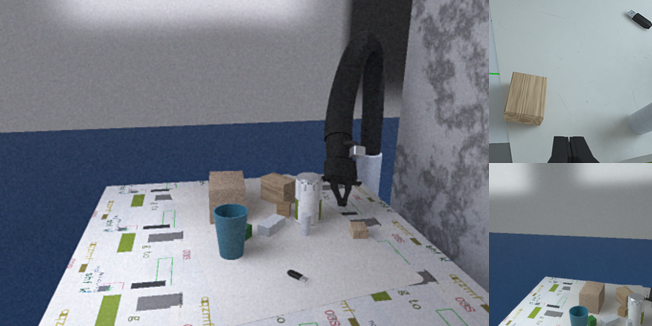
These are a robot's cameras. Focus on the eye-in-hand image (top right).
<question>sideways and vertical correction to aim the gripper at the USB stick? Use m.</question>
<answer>Right 0.136 metres, up 0.082 metres</answer>
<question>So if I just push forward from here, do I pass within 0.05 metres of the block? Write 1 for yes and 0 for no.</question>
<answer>1</answer>
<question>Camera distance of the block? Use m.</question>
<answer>0.158 metres</answer>
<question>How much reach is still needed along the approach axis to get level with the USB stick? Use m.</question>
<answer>0.207 metres</answer>
